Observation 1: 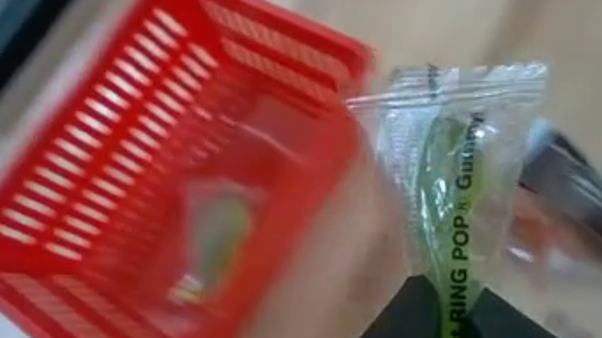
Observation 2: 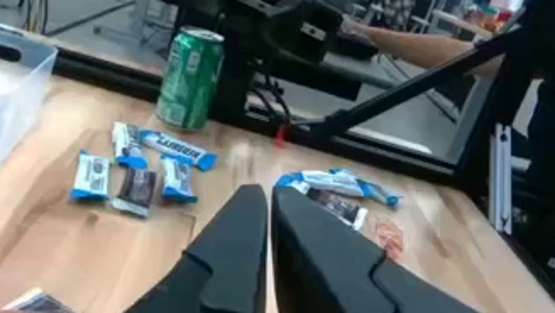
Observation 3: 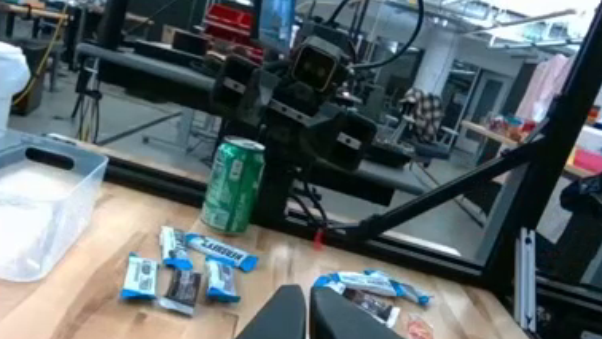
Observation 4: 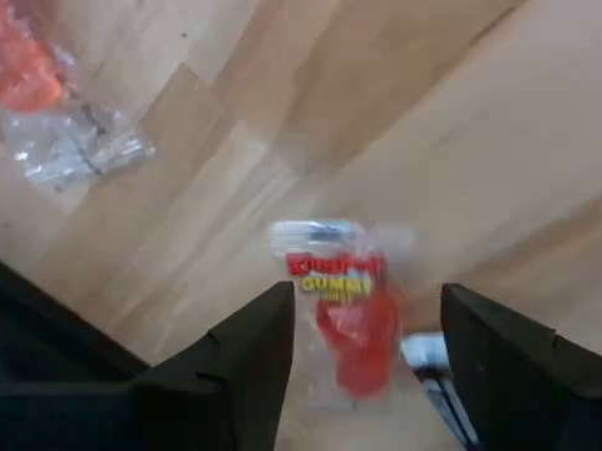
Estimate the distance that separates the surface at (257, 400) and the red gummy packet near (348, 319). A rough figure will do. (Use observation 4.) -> The distance is about 53 mm.
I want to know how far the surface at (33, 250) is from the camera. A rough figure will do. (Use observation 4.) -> Approximately 148 mm.
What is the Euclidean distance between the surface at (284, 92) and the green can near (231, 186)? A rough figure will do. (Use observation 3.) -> Just about 141 mm.
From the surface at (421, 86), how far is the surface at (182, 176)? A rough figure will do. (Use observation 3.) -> Best guess: 3961 mm.
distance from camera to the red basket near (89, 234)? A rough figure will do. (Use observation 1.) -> That's 281 mm.
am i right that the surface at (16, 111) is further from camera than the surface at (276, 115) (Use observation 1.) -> yes
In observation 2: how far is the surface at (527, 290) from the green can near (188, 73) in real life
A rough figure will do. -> approx 423 mm
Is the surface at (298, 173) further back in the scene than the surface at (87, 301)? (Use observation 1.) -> no
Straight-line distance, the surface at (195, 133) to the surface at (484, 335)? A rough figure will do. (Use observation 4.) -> 82 mm
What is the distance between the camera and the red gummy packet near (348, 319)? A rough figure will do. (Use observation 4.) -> I'd estimate 119 mm.
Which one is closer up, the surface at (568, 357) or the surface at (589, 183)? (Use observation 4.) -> Pretty sure it's the surface at (568, 357).
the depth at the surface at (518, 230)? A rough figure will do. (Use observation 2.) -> Roughly 823 mm from the viewpoint.
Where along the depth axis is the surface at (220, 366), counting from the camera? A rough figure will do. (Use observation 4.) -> It's 63 mm away.
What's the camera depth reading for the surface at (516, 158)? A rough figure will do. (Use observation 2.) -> It's roughly 821 mm from the lens.
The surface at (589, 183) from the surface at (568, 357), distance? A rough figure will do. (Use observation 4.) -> It comes to 45 mm.
